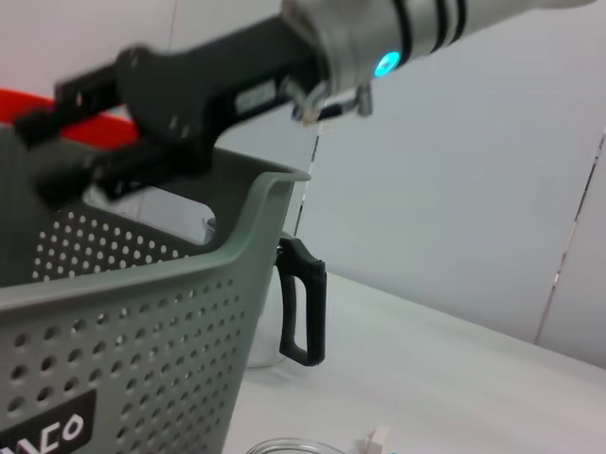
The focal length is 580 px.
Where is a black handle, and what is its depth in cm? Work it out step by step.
Position in the image: (295, 262)
Opposite edges: (299, 240), (306, 365)
Apparent size = sqrt((306 - 299)^2 + (365 - 240)^2) = 125 px
True size: about 10.6 cm
Depth = focal length * true size / apparent size = 580 * 10.6 / 125 = 49.2 cm
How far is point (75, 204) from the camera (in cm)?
40.2
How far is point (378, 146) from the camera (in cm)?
85.0
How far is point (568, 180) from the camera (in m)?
0.752
